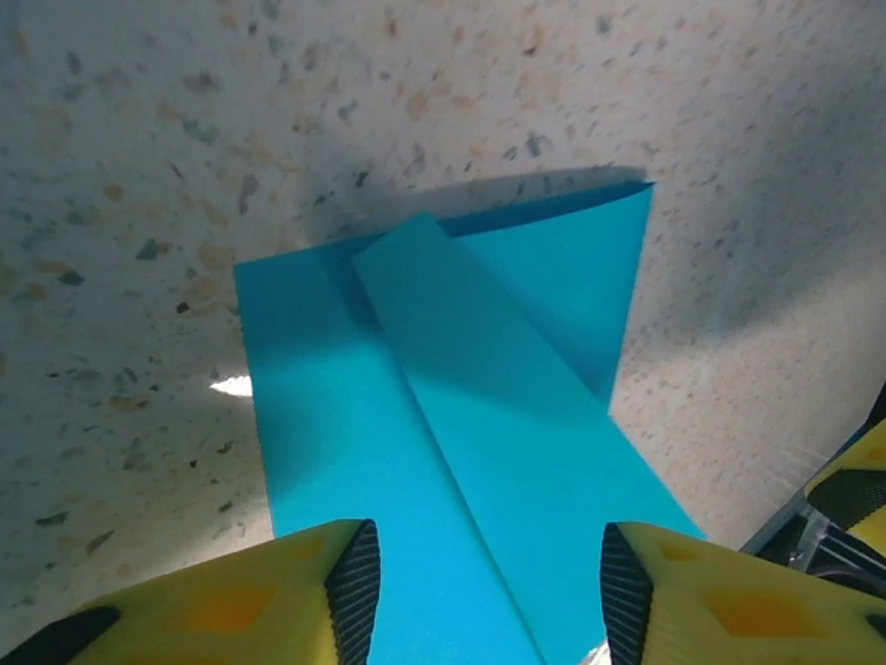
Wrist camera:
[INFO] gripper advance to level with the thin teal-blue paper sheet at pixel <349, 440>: 0.6in.
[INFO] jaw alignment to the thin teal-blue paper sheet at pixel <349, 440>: Left: 1.0in; up: 0.4in.
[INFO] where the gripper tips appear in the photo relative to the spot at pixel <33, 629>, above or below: Above.
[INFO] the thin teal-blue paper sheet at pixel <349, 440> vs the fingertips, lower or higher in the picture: Higher.
